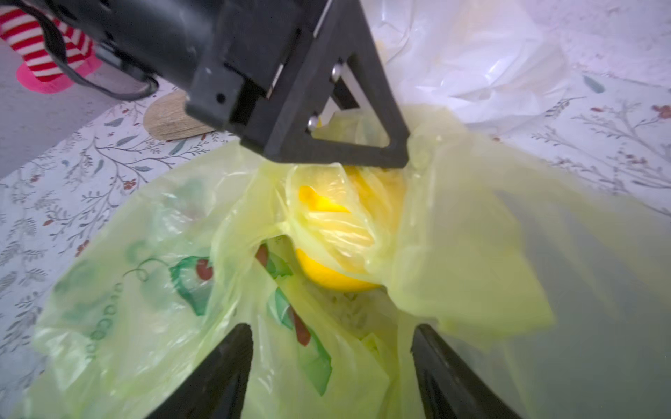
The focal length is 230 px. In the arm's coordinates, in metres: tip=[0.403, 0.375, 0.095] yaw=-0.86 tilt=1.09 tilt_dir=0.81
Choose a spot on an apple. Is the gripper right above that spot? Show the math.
Apple: pixel (338, 276)
Where the gripper would land: (353, 357)
Error right in the picture ≈ -0.001 m
Error up in the picture ≈ 0.031 m
Picture right, in the arm's axes = (cos(yaw), sin(yaw)) = (cos(-0.86), sin(-0.86)) = (0.652, -0.758)
Picture up, in the arm's axes = (-sin(yaw), cos(yaw)) = (0.758, 0.652)
Move = error right × picture right + error up × picture up = -0.001 × (0.652, -0.758) + 0.031 × (0.758, 0.652) = (0.023, 0.021) m
New position = tip + move = (0.403, 0.375) + (0.023, 0.021) = (0.426, 0.396) m
Distance to move = √(0.023² + 0.021²) = 0.031 m
Lined up (within 0.02 m)? 0.031 ≥ 0.02, so no
